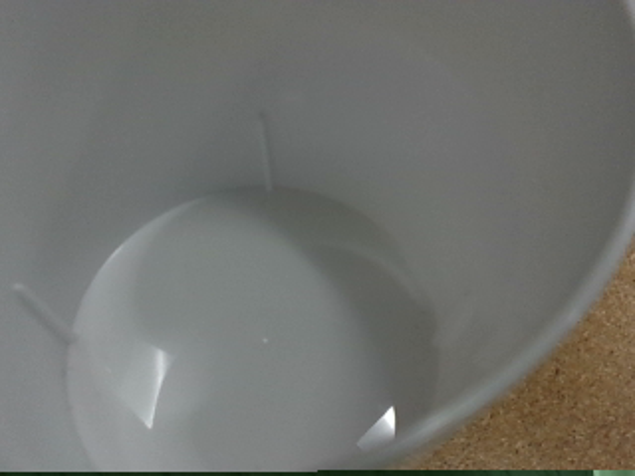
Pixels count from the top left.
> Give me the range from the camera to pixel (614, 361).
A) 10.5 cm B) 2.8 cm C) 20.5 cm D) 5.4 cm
C
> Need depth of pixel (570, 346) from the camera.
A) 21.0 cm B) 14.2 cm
A
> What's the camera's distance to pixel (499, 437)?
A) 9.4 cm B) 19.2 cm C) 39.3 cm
B
